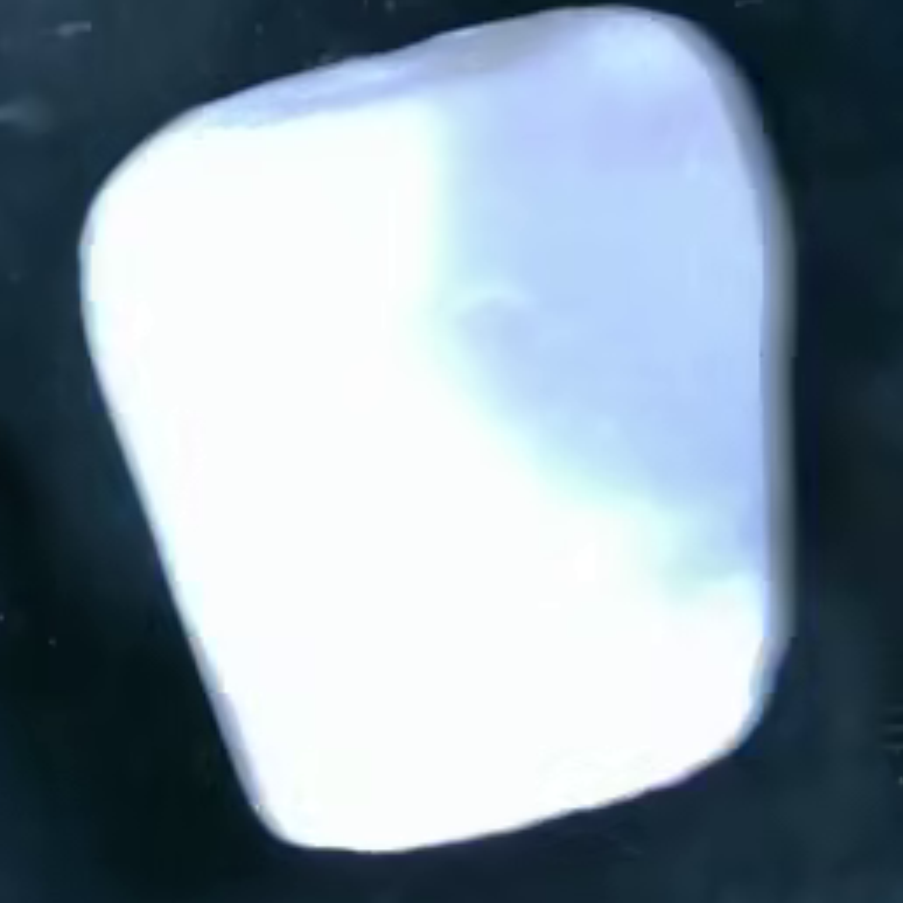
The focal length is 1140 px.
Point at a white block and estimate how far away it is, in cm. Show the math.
Location: (442, 428)
Endpoints: (150, 522), (788, 346)
Size in the image = sqrt((788 - 150)**2 + (522 - 346)**2) = 662 px
Actual size ~ 6.3 cm
Depth = focal length * actual size / size in the image = 1140 * 6.3 / 662 = 10.8 cm
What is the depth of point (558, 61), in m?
0.093
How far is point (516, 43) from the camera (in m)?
0.095
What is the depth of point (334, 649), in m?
0.114
